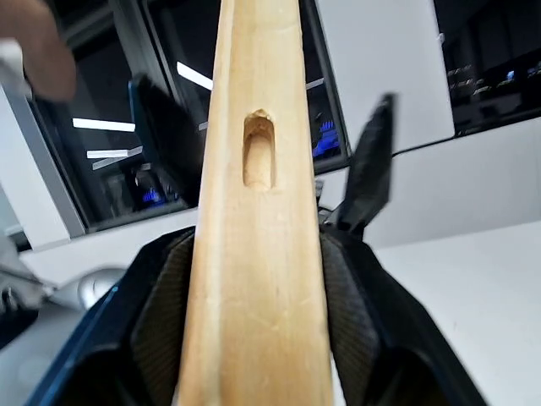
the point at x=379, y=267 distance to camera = 6.5 cm.
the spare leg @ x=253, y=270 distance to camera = 7.3 cm.
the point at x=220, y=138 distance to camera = 8.8 cm.
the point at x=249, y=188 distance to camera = 8.1 cm.
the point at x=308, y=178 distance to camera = 8.5 cm.
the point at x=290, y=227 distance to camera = 7.8 cm.
